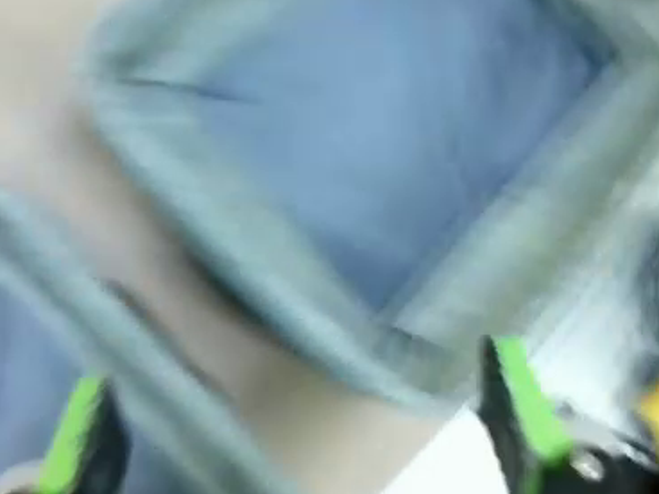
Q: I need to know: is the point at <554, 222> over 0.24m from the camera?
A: yep
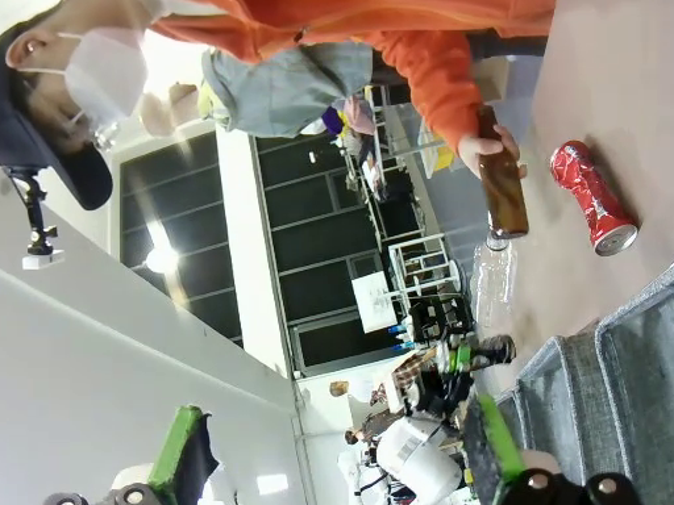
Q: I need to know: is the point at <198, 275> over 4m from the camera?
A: yep
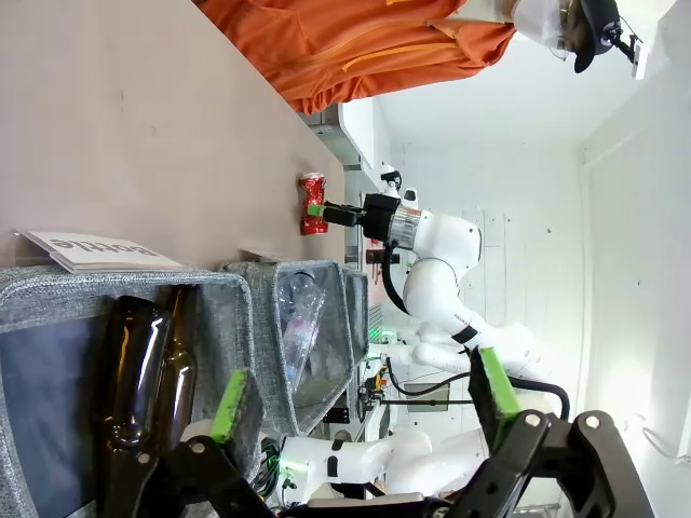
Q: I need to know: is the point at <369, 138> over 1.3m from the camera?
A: yep
